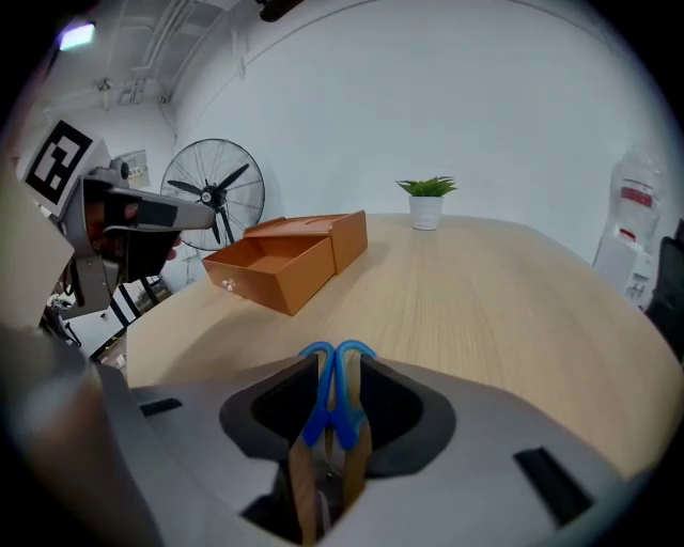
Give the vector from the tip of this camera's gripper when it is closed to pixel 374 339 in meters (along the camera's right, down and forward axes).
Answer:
(0.037, 0.004, 0.034)

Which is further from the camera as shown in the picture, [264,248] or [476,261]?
[264,248]

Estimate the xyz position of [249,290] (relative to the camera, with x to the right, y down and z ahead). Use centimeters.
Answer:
(-12.2, 1.8, 19.6)

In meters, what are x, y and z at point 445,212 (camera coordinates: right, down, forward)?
(0.486, -0.304, 0.659)

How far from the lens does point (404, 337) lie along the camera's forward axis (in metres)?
0.137

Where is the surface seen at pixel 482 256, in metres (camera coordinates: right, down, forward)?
(0.272, -0.038, 0.255)

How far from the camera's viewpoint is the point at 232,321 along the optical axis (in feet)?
0.590

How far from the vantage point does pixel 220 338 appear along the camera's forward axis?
6.07 inches

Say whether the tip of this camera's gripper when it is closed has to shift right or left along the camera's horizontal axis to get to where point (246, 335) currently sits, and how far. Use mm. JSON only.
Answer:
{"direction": "left", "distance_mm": 98}

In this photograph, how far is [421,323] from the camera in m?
0.148

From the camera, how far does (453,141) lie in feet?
1.614

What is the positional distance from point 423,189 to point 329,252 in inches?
13.65

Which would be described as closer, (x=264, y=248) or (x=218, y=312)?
(x=218, y=312)

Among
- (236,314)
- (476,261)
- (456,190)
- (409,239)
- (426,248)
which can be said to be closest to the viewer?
(236,314)

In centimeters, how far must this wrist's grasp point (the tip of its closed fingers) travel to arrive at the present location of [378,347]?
4.7

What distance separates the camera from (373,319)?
6.38 inches

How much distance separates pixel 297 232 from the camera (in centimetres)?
24.0

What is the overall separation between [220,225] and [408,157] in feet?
3.985

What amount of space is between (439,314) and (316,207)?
3.080ft

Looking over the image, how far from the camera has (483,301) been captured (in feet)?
0.512

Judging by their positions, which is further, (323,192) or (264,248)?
(323,192)

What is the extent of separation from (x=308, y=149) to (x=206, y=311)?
95.9cm

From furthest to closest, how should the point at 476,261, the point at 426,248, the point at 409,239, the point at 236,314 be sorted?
the point at 409,239
the point at 426,248
the point at 476,261
the point at 236,314

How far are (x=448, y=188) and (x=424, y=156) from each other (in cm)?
37.8

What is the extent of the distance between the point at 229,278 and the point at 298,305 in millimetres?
123

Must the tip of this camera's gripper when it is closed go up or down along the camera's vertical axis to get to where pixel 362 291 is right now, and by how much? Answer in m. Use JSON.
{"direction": "up", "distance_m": 0.034}

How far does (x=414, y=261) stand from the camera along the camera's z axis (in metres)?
0.270
